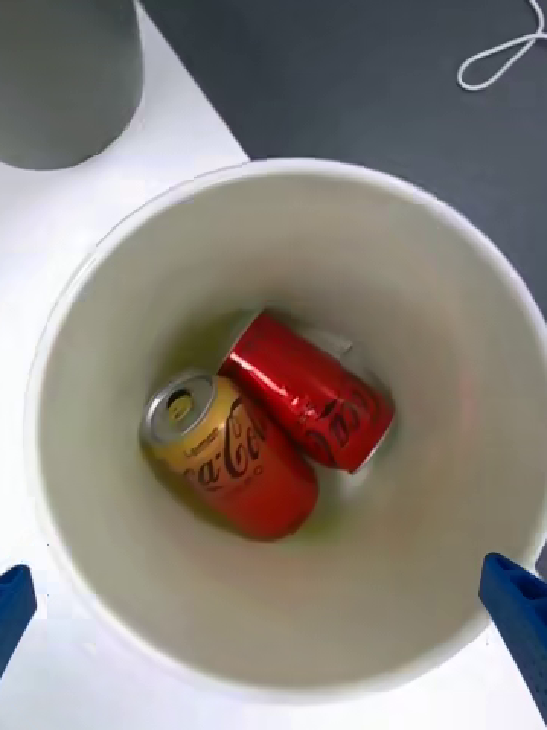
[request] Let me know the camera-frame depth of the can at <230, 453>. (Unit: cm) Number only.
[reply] 35
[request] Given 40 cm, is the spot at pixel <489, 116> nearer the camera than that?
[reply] no
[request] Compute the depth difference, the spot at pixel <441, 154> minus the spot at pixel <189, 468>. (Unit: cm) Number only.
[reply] 15
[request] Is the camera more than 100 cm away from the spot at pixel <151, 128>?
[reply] no
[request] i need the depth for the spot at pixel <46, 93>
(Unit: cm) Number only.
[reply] 37
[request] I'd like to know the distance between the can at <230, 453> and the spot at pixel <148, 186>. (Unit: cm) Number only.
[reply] 24
